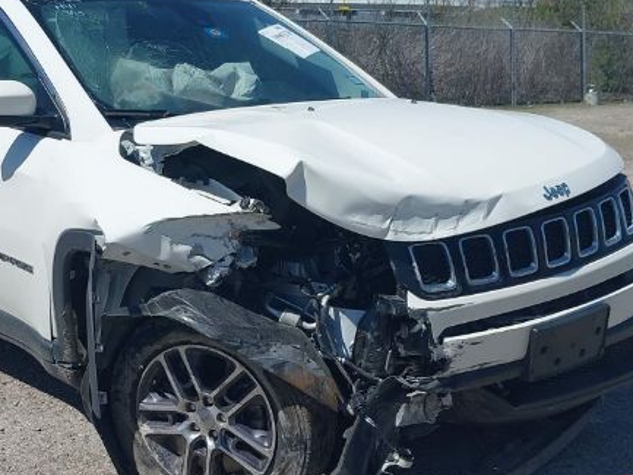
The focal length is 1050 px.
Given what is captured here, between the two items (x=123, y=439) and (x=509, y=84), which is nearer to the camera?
(x=123, y=439)

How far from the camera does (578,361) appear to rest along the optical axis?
3.91m

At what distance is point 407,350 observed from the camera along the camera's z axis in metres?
3.53

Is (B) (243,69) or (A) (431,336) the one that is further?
(B) (243,69)

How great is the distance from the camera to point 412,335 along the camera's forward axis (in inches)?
139

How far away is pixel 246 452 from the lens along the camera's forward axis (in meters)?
3.84

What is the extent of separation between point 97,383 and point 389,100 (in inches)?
81.0

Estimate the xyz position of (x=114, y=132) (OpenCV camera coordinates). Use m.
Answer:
(-0.79, -0.41, 4.07)

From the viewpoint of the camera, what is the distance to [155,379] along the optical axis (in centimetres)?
395

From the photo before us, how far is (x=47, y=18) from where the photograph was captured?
4591 millimetres

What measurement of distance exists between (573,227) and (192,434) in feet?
5.26

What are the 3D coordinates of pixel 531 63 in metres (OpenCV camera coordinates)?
(5.16, -4.19, 25.89)

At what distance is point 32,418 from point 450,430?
189 cm

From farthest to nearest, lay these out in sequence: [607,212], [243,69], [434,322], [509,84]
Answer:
[509,84], [243,69], [607,212], [434,322]

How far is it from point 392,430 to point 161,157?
1.30 metres

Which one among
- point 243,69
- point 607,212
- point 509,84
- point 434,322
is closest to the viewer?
point 434,322

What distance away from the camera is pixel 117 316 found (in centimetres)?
387

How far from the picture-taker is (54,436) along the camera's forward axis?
456cm

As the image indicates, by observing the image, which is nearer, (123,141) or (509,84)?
(123,141)

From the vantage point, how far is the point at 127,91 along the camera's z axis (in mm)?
4391

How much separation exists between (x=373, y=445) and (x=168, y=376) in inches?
32.7

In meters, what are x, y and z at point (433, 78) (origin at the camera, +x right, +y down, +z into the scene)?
(2.50, -3.42, 22.96)

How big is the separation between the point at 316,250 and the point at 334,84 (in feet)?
5.32
